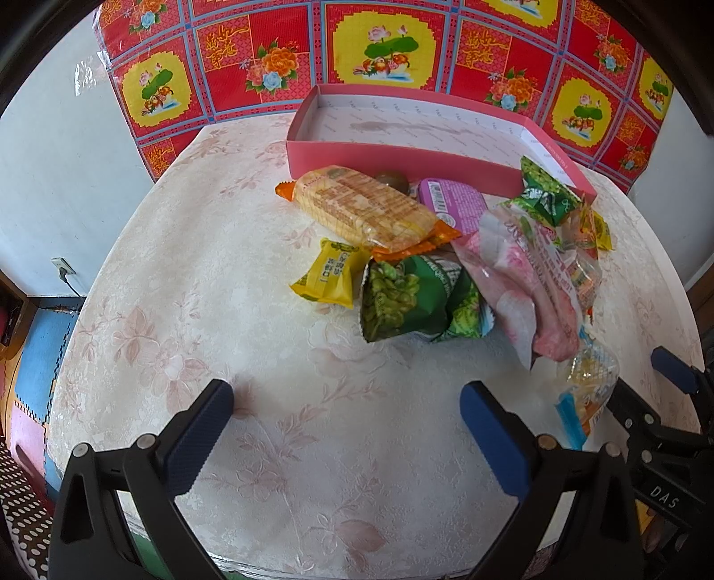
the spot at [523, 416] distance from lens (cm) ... 10.3
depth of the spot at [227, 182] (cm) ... 18.9
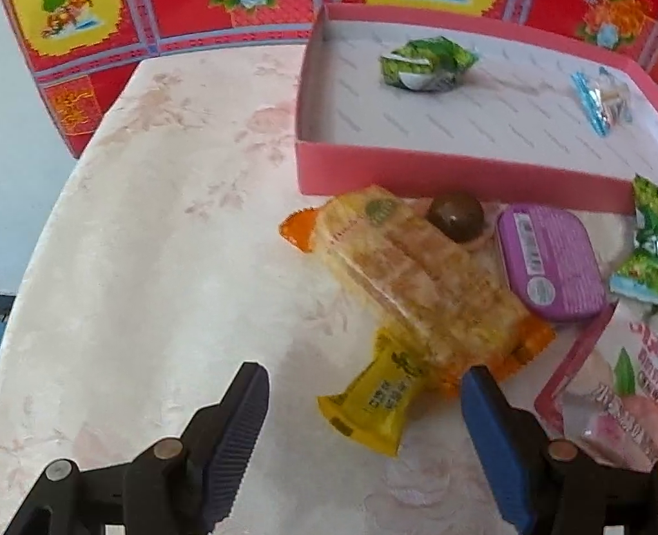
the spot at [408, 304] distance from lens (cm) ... 13.1
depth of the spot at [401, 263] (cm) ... 13.9
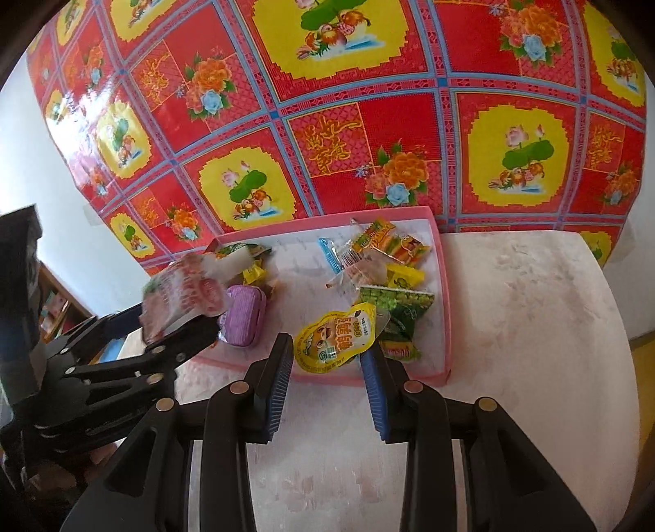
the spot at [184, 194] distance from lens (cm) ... 27.9
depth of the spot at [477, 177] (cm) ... 19.6
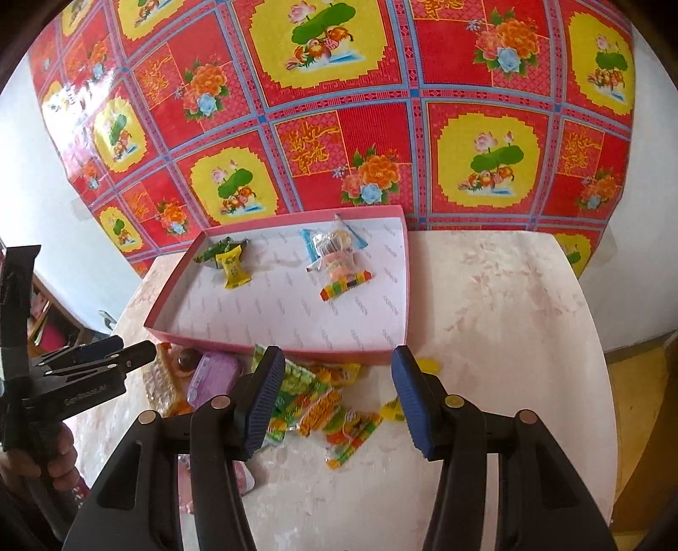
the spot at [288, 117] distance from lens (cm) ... 21.1
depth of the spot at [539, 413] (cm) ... 13.0
